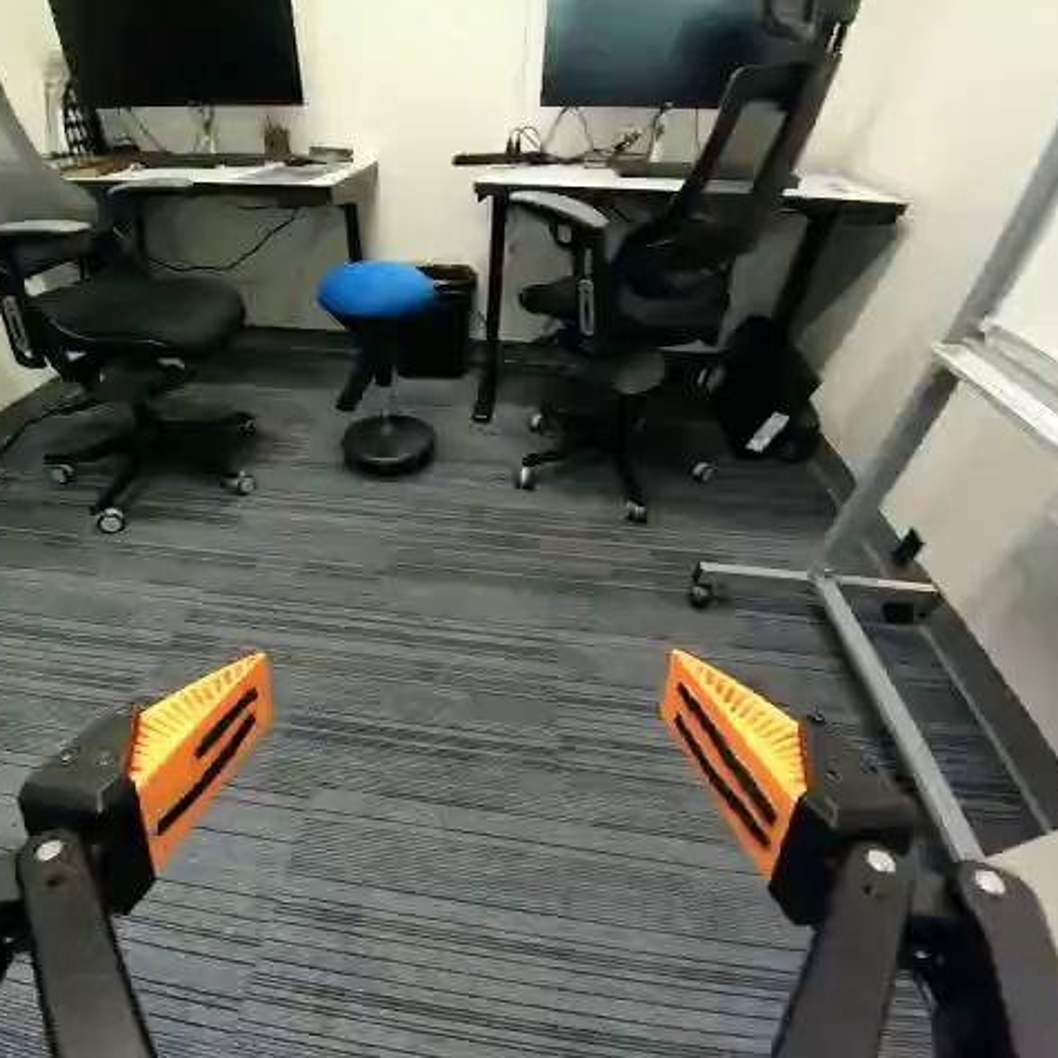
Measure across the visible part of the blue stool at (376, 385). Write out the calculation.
Physical size: about 60.5 cm
Edge pixels: (376, 261), (376, 472)
Size in the image = 472 - 261 = 211 px
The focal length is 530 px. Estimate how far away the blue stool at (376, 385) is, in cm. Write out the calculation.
Depth = focal length * physical size / size in the image = 530 * 60.5 / 211 = 152.0 cm
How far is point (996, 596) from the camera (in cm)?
109.0
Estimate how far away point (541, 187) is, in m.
1.566
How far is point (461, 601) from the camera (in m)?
1.353
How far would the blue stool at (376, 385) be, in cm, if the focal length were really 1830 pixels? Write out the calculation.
Depth = focal length * physical size / size in the image = 1830 * 60.5 / 211 = 524.7 cm
